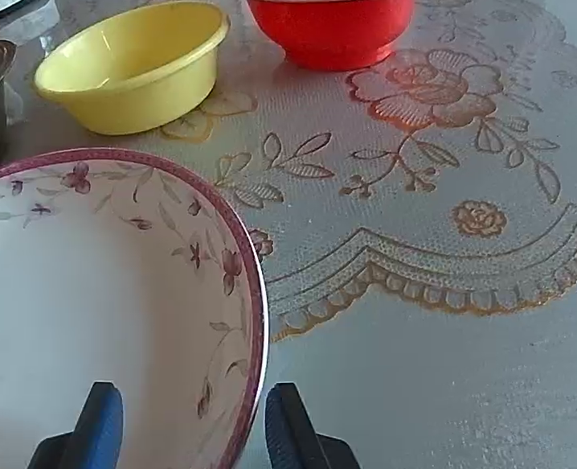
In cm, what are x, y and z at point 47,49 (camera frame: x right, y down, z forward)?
(-21.3, -17.5, 39.2)

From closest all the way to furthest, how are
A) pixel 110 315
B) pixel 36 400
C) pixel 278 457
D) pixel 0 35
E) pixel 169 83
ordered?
pixel 278 457 < pixel 36 400 < pixel 110 315 < pixel 169 83 < pixel 0 35

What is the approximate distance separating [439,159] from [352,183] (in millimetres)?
42

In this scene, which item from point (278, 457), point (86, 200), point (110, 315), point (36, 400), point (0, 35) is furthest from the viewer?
point (0, 35)

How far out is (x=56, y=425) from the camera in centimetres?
13.9

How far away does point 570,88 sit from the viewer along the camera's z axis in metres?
0.24

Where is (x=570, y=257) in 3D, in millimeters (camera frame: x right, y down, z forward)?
(109, 7, 167)

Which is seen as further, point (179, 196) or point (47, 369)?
point (179, 196)

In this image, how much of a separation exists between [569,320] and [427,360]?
5.5cm

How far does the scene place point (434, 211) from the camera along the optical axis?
0.19 metres

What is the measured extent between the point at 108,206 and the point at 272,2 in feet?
0.44

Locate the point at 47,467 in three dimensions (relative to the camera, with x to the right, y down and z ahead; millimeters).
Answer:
(-42, 42, 74)

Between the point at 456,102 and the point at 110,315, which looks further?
the point at 456,102

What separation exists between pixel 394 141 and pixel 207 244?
107 mm

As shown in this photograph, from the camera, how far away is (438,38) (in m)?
0.29

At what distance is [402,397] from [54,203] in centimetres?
16.7

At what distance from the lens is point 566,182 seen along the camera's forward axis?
194 millimetres

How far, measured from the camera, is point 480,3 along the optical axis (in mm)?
332

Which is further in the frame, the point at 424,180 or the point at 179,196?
the point at 424,180

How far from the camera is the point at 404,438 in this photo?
0.13 m

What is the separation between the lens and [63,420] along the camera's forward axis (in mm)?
140

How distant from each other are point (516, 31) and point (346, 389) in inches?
10.96

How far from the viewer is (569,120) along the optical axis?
225 millimetres
